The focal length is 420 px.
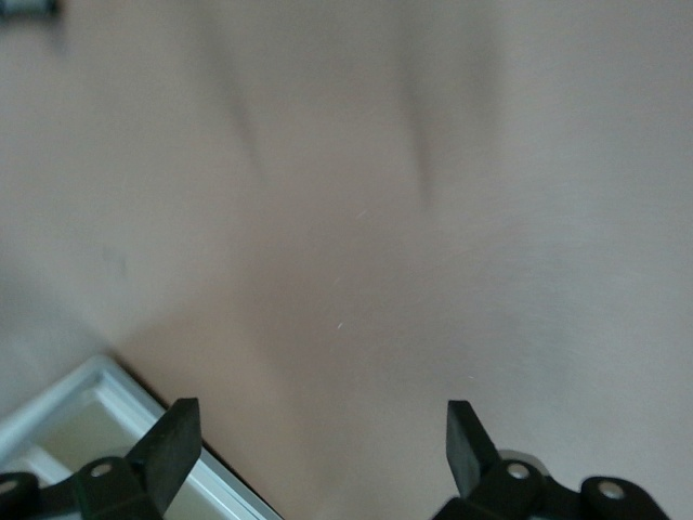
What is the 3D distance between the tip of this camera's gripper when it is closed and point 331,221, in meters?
0.13

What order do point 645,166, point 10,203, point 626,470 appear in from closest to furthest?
point 645,166
point 626,470
point 10,203

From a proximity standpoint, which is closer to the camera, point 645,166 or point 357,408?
point 645,166

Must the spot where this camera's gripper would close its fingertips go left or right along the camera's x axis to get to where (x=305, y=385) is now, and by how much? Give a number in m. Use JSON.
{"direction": "left", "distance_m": 0.024}

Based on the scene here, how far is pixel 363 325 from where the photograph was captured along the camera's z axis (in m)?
0.29

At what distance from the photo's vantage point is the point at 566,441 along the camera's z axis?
0.29 m

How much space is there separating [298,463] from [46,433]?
0.20 meters

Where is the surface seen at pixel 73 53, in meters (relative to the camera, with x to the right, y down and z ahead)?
(-0.163, -0.124, 0.245)

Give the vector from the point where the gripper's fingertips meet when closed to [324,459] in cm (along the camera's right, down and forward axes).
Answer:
(-1.2, 11.0, 20.5)

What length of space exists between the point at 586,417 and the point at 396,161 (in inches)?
8.22

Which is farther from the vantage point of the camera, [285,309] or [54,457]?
[54,457]

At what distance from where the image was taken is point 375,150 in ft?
0.74

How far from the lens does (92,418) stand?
0.36 metres

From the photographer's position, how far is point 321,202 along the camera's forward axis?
25.0 centimetres

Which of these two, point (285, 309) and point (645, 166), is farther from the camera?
point (285, 309)

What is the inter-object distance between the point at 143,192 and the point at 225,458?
0.904 ft

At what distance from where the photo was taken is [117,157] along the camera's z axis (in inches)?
10.77

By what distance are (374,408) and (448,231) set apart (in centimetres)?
15.9

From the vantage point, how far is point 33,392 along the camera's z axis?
1.477ft

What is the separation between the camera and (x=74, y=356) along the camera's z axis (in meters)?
0.40

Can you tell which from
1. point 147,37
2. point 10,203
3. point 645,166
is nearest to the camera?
point 645,166

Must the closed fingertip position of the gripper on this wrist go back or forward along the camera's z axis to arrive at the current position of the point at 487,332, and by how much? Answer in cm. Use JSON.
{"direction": "forward", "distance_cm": 9.8}

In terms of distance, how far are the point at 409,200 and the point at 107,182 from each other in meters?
0.21

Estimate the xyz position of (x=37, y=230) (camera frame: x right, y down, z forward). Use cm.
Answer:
(-24.6, -2.7, 32.7)

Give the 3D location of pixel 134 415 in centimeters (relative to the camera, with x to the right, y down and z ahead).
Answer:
(-19.5, 13.6, 37.7)

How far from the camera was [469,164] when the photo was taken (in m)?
0.22

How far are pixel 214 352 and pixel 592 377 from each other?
27.3cm
